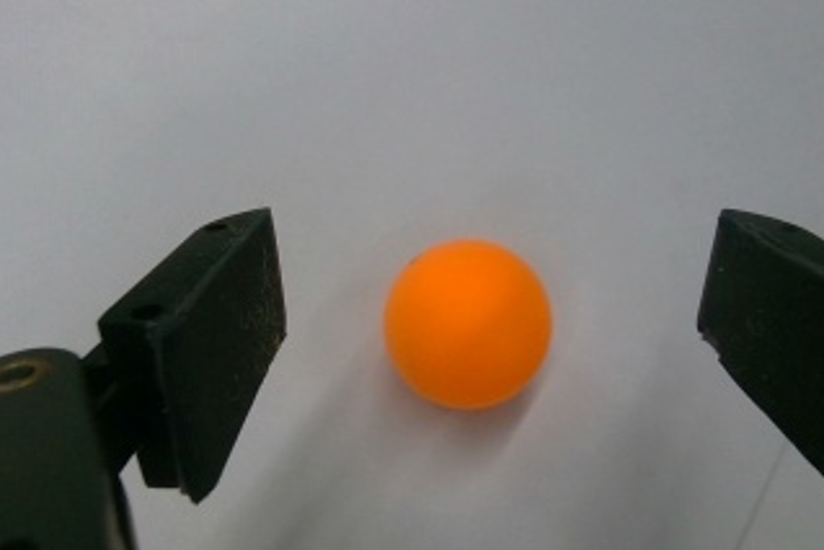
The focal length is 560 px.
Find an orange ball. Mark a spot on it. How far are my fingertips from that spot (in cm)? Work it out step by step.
Where the fingertips would meet: pixel (481, 267), depth ≈ 10.8 cm
Orange ball: pixel (466, 311), depth ≈ 11.7 cm
Forward = object depth - fingertip depth = 11.7 - 10.8 = 0.9 cm
Right of the fingertips ≈ -0.3 cm
Down from the fingertips ≈ 0.9 cm
Straight-line distance = sqrt(forward^2 + right^2 + down^2) = sqrt(0.9^2 + (-0.3)^2 + 0.9^2) = 1.3 cm
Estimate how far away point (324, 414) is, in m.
0.142
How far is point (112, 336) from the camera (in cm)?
6.9
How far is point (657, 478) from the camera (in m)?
0.146
